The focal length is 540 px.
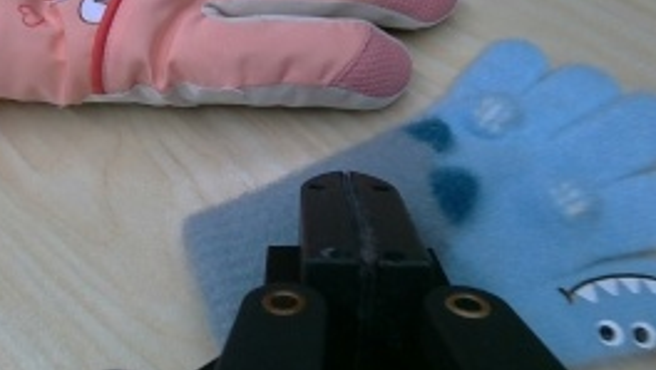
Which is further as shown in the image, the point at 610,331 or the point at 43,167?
the point at 43,167

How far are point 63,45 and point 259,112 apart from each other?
56 mm

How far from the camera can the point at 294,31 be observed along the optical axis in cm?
14.1

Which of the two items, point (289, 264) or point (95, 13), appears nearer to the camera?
point (289, 264)

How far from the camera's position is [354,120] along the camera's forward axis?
0.159m

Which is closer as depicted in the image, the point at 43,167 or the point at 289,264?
the point at 289,264

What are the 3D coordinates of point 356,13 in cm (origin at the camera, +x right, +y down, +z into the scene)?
(0.8, -4.9, 15.3)

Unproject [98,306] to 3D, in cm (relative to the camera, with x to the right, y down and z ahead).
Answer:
(-5.6, 3.0, 12.9)

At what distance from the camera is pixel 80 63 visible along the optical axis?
0.438 feet

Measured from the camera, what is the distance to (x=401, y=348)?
3.00 inches

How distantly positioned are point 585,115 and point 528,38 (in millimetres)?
35

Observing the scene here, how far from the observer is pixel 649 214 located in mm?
142

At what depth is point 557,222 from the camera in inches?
5.37

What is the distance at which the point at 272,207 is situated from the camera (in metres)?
0.123

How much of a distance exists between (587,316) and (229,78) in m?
0.102

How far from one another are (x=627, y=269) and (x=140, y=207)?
0.123 metres

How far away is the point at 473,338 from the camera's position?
6.5 cm

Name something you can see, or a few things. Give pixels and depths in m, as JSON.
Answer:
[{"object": "small blue glove", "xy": [562, 214], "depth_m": 0.137}]
